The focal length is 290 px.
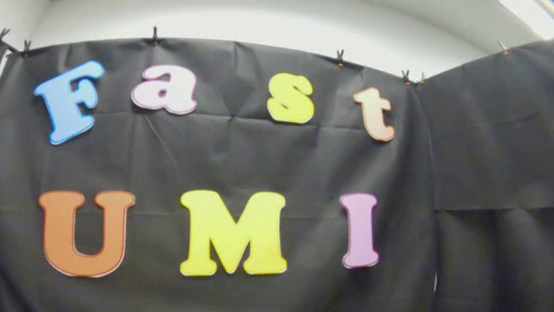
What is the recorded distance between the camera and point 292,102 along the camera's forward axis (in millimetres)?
1075

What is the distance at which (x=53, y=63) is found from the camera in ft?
2.745

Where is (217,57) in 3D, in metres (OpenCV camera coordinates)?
(-0.200, -0.446, 1.054)

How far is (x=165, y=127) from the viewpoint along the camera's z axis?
889 mm

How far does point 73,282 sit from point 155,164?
0.477m

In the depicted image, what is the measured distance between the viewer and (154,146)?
0.854 meters

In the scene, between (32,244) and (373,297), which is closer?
(32,244)

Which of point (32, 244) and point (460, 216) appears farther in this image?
point (460, 216)

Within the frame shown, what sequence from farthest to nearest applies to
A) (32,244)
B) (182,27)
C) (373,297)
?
(182,27) > (373,297) > (32,244)

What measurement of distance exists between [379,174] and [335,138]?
0.223 m

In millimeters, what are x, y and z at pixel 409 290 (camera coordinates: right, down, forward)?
(546, 543, 946)

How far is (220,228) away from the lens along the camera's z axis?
82.4cm

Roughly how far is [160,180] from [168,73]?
45.6 cm

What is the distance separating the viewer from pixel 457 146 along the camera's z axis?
1053mm

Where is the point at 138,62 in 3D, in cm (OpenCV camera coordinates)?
(-47.2, -42.8, 95.2)

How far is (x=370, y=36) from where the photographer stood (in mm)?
1414

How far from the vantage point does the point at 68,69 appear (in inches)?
33.84

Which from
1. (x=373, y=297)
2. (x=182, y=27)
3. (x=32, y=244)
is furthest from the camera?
(x=182, y=27)

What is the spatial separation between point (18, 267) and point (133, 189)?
0.464 m

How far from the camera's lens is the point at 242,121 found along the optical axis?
97.7 cm

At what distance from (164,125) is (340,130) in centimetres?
62.2

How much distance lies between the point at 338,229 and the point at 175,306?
23.14 inches
